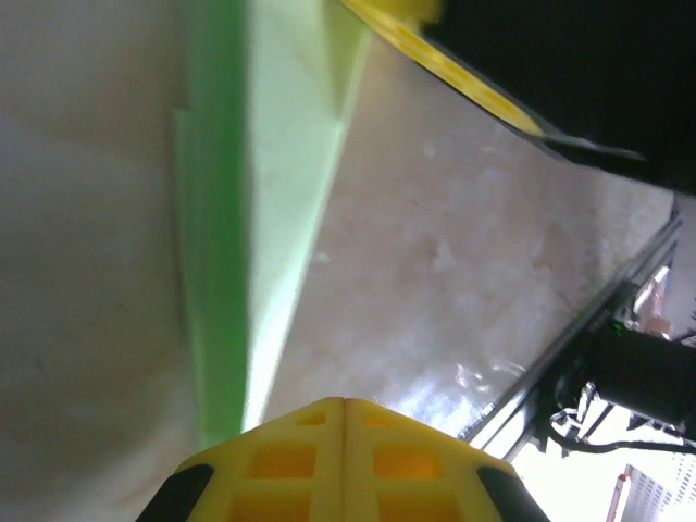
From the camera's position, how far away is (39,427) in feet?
0.26

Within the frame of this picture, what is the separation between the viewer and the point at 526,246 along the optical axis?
217 mm

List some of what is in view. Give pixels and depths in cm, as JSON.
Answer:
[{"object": "paper", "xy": [261, 207], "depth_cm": 10.1}]

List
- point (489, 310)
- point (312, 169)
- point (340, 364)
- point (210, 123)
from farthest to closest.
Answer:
point (489, 310) > point (340, 364) > point (312, 169) > point (210, 123)

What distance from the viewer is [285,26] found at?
0.09m

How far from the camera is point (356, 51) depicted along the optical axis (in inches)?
4.32

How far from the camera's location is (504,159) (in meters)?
0.18

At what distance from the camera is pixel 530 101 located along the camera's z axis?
75 mm

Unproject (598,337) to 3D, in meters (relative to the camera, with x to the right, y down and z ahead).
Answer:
(0.204, 0.058, 0.335)

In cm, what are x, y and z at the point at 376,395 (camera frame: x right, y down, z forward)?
(1.3, 4.7, 15.3)

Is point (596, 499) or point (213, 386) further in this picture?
point (596, 499)

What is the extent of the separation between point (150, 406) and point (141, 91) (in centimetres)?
6.5

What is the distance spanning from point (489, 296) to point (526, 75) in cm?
14.0

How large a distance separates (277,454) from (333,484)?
1.6cm

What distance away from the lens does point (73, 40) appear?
0.226 feet

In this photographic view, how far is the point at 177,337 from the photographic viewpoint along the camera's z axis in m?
0.09

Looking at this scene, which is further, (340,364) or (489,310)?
(489,310)

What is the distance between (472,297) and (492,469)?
0.429 ft
